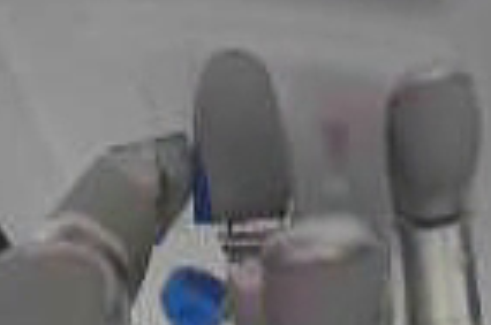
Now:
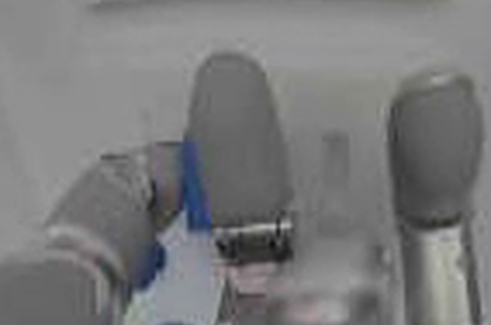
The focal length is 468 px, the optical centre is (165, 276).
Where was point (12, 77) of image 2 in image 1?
[15, 45]
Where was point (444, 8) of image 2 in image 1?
[448, 6]
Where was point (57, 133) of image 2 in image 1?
[65, 96]
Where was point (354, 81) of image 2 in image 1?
[352, 78]
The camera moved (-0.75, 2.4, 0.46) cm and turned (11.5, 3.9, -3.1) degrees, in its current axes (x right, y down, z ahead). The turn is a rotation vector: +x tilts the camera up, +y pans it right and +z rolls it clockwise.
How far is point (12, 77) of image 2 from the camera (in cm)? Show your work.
Same point in image 1: (15, 45)
Lens distortion: too large to triangulate
Depth ≈ 19.0 cm
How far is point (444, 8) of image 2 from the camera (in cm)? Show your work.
Same point in image 1: (448, 6)
Lens distortion: too large to triangulate
Depth ≈ 9.0 cm
